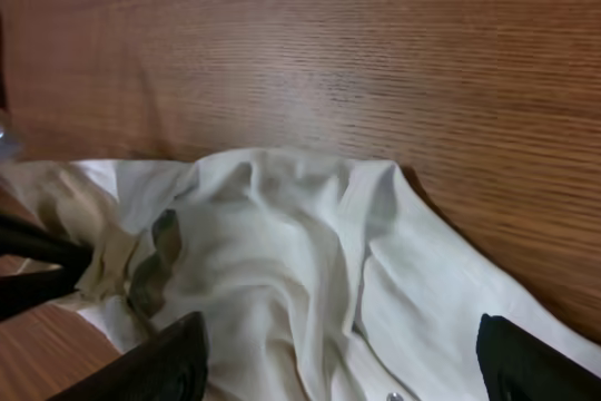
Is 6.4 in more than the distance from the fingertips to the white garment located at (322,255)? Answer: Yes
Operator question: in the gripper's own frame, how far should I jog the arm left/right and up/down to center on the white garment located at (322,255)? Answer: 0.6 in left; 1.2 in down
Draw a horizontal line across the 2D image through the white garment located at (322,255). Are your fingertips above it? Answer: No
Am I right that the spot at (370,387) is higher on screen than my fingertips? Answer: No
